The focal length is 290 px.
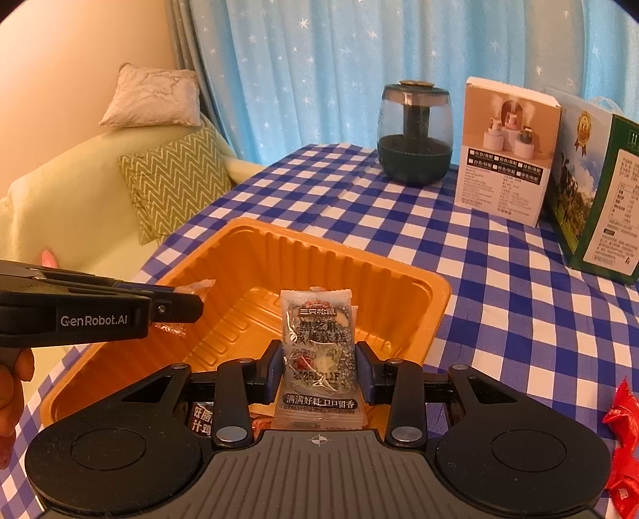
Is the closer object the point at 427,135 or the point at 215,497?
the point at 215,497

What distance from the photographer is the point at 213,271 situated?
267mm

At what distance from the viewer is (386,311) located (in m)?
0.23

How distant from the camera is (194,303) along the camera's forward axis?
17.0 cm

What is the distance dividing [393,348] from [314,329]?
12.0 cm

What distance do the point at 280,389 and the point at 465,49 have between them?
2.385 ft

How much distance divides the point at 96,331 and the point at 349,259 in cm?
18.4

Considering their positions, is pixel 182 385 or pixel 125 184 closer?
pixel 182 385

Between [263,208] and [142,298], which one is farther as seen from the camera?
[263,208]

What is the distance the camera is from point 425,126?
1.313 ft

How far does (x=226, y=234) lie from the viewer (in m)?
0.28

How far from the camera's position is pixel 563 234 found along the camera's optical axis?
0.30 metres

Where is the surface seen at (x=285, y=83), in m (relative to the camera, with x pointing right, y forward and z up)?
(-0.112, 0.873, 0.664)

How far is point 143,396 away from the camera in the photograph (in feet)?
0.23

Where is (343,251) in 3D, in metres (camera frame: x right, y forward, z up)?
(0.020, 0.237, 0.020)

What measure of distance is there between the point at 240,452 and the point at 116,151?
4.131 ft

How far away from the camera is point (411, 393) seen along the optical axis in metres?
0.07

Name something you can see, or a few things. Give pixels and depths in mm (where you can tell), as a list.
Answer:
- orange tray (415,280): 210 mm
- dark jar (414,134): 413 mm
- red wrapper (623,419)
- black-sesame cake packet (318,347): 135 mm
